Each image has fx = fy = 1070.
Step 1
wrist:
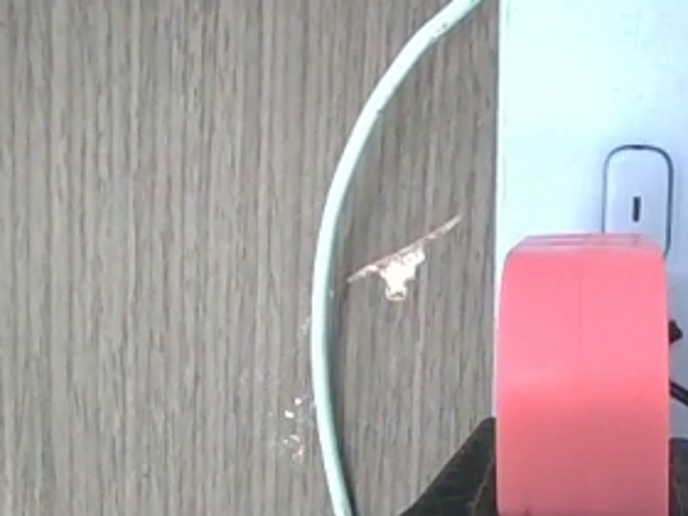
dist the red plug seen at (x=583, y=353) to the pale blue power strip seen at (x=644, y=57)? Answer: It's about 7.1 centimeters.
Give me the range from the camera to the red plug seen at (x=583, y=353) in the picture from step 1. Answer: 10.3 centimeters.
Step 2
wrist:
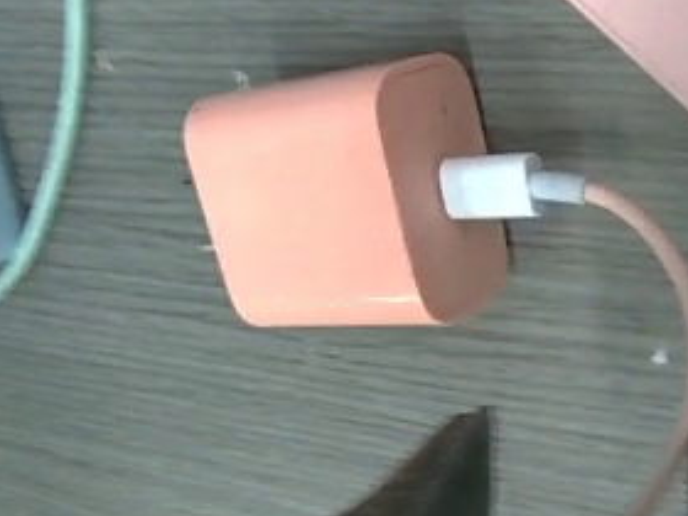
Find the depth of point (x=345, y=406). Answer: 22.8 centimeters.
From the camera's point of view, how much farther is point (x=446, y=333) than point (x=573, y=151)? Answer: Around 2.8 centimeters deeper.
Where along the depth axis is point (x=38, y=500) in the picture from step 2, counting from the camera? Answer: About 30.3 centimeters.
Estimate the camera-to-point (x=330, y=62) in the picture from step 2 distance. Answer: 20.1 centimeters.
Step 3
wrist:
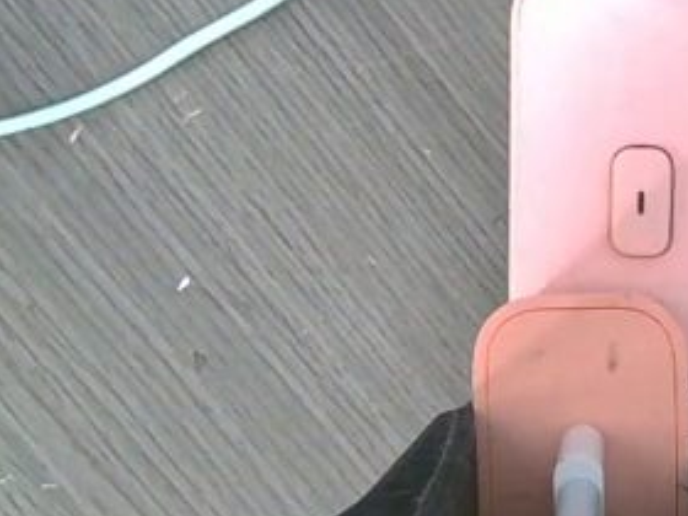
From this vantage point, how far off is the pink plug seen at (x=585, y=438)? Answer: The depth is 13.1 centimeters.
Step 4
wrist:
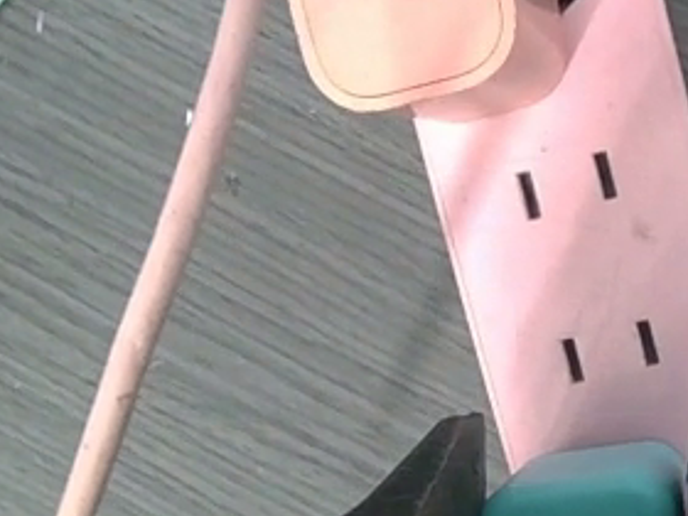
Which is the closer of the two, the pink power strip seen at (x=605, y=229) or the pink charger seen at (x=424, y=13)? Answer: It looks like the pink charger is nearer.
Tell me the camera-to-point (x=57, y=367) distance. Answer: Looks like 23.2 centimeters.
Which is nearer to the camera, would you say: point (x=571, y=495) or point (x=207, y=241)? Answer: Point (x=571, y=495) is in front.
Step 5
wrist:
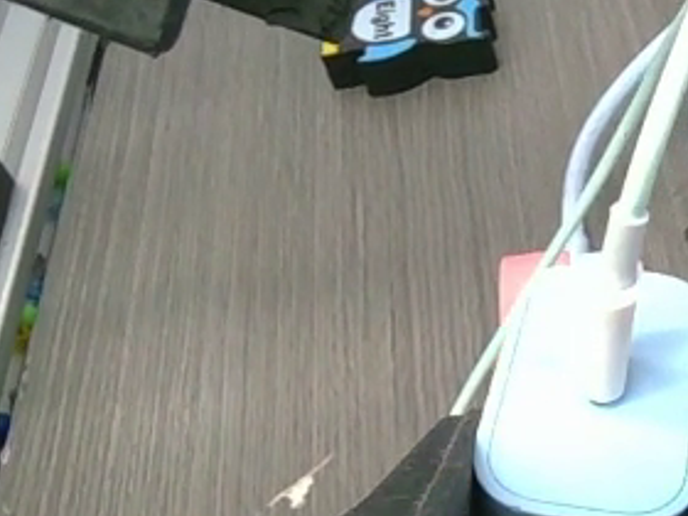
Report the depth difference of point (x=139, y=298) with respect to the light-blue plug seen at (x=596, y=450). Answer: by 28.9 centimeters
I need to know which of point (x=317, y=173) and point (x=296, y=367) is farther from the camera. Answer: Farther: point (x=317, y=173)
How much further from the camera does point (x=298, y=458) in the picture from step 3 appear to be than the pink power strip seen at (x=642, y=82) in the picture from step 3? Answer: Depth difference is 4.7 centimeters.
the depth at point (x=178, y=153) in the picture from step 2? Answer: Close to 23.1 centimeters.
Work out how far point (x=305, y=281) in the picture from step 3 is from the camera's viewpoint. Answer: 21.4 centimeters from the camera.
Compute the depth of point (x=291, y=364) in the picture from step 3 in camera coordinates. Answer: I'd estimate 21.6 centimeters.
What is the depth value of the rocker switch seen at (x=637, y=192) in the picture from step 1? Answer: About 15.9 centimeters.
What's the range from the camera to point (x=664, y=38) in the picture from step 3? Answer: Maybe 16.9 centimeters.
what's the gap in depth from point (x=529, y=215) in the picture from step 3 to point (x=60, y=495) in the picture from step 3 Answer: 5.3 centimeters, approximately.
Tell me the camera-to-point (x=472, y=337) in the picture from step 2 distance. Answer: Depth: 20.2 centimeters.
